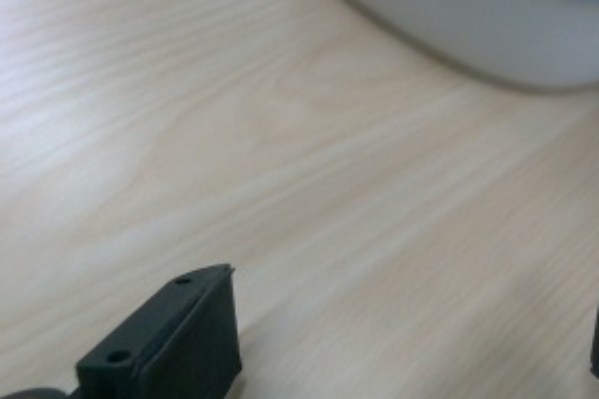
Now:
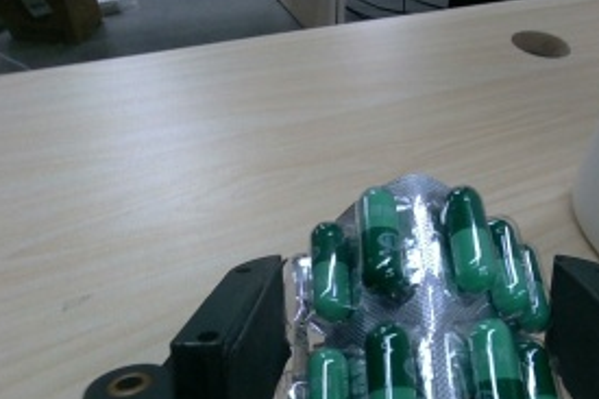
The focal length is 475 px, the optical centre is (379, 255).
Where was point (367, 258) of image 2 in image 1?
moved
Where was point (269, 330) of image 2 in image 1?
on the gripper
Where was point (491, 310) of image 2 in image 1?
moved
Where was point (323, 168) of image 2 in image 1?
out of view
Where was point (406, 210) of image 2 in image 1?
out of view
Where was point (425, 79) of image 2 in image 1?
out of view
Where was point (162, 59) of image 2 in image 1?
out of view
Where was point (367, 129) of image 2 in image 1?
out of view
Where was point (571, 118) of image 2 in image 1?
out of view
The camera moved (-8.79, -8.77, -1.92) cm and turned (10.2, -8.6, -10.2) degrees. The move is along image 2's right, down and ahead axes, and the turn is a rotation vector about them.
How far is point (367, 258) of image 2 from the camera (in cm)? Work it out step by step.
Same point in image 1: it moved, so can't triangulate
Depth ≈ 9.0 cm
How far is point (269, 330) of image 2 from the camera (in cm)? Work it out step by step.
Same point in image 1: it moves with the camera, so can't triangulate
Depth ≈ 8.6 cm
